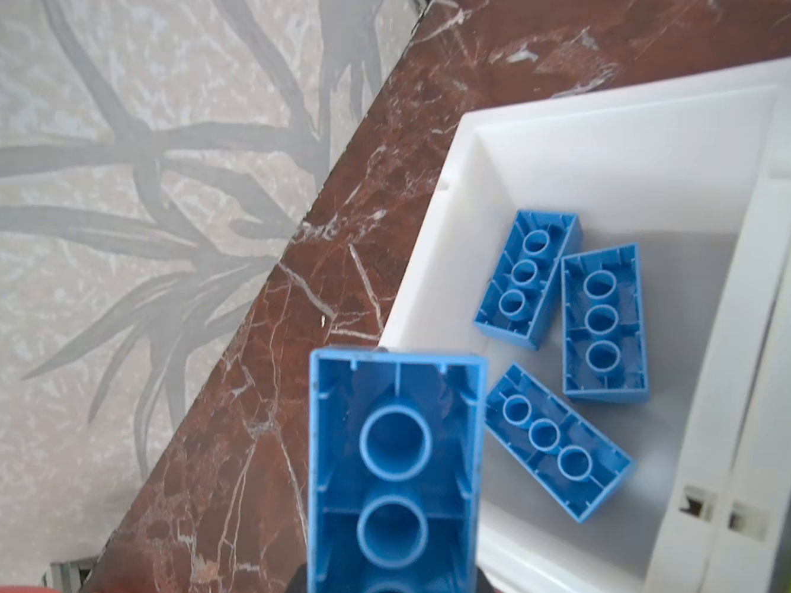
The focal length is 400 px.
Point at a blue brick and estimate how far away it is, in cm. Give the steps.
Location: (522, 292)
Edges: (504, 341), (554, 213)
Apparent size = √((554 - 504)² + (341 - 213)²) = 137 px
Actual size ≈ 6.7 cm
Depth = focal length · actual size / apparent size = 400 · 6.7 / 137 = 19.6 cm
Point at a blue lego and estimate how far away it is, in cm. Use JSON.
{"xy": [396, 406], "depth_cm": 7.4}
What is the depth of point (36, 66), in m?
0.285
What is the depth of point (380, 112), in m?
0.355
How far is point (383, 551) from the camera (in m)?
0.076
